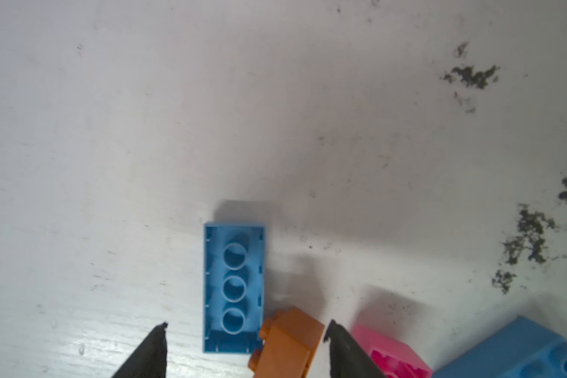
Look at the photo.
1. After turning the printed photo 180 degrees, which side of the blue brick at <233, 284> is the pink brick at <392, 361> on, left or right?
(A) left
(B) right
A
2. Suppose the right side of the image were blacked out. Would the pink brick at <392, 361> be hidden?
(A) no
(B) yes
B
